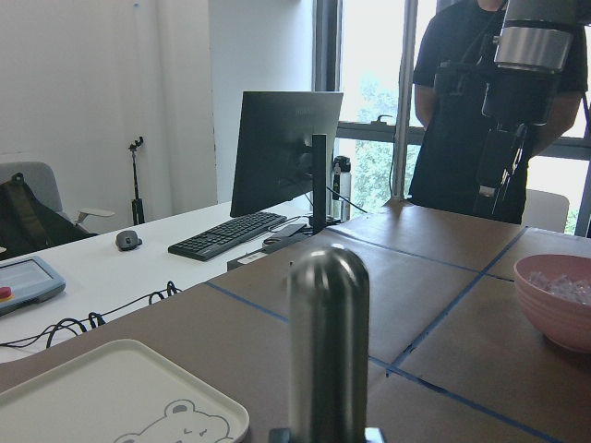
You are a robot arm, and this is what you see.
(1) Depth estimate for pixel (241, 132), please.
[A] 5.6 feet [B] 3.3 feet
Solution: B
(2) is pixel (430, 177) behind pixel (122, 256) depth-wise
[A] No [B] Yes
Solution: B
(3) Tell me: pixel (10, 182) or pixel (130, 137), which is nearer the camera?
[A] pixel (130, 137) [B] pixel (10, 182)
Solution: B
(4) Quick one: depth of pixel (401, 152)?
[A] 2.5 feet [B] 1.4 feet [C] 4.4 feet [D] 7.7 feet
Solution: C
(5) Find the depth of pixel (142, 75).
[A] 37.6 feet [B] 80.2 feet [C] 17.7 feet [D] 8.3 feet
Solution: D
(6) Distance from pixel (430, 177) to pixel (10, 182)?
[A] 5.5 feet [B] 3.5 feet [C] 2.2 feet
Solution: A
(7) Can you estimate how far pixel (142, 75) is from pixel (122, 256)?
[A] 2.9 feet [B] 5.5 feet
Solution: B
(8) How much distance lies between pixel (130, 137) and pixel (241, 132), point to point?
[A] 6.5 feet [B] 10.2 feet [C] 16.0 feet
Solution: A
